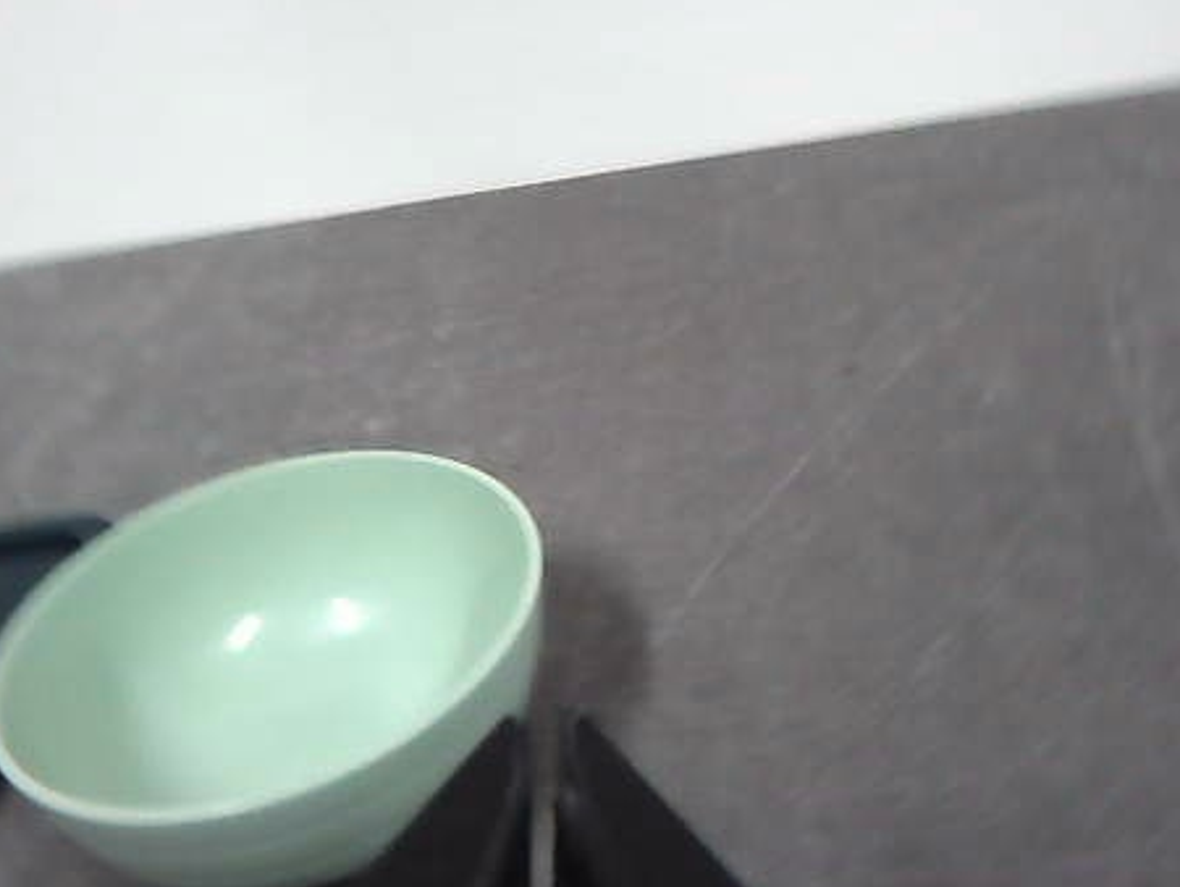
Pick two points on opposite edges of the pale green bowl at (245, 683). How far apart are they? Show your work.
Actual size ≈ 13.7 cm
Edges: (84, 844), (462, 466)
Apparent size = √((462 - 84)² + (844 - 466)²) = 535 px
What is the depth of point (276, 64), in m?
0.68
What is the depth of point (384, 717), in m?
0.33
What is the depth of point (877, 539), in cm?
35.6
